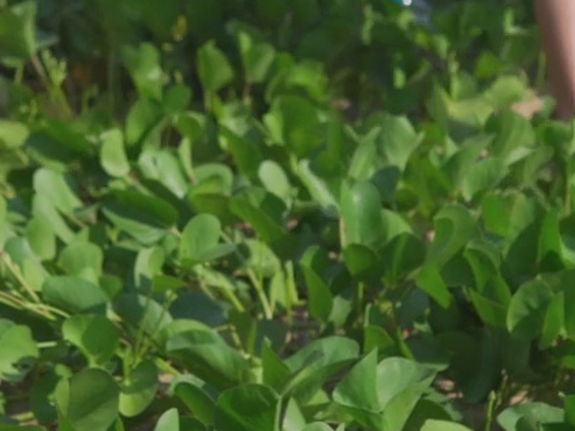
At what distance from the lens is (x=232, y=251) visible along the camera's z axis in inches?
101

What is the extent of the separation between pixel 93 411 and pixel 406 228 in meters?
0.60

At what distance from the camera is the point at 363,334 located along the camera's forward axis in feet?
8.02

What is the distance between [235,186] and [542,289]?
0.65 metres

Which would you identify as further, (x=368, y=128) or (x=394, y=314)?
(x=368, y=128)

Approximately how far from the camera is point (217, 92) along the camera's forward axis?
3.58 m

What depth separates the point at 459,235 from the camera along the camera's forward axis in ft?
8.05

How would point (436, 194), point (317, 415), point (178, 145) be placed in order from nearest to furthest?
point (317, 415) → point (436, 194) → point (178, 145)

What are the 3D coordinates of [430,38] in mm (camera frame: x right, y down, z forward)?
(266, -329, 3596)

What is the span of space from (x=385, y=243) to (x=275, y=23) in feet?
4.04

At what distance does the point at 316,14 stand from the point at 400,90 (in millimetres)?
240

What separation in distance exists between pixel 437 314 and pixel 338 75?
114 centimetres

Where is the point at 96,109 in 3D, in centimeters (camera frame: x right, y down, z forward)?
(-32, -18, 322)

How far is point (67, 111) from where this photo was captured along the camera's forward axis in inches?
134

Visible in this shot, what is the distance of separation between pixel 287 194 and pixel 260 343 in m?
0.29

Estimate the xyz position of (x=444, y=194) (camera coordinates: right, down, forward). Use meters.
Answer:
(0.22, -0.03, 2.75)

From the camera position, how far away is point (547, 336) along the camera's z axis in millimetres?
2320

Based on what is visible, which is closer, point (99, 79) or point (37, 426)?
point (37, 426)

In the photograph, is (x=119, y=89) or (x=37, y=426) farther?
(x=119, y=89)

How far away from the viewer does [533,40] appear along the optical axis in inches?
139

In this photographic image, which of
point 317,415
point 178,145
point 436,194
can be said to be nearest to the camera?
point 317,415

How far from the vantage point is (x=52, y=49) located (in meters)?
3.68

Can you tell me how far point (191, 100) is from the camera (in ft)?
11.8
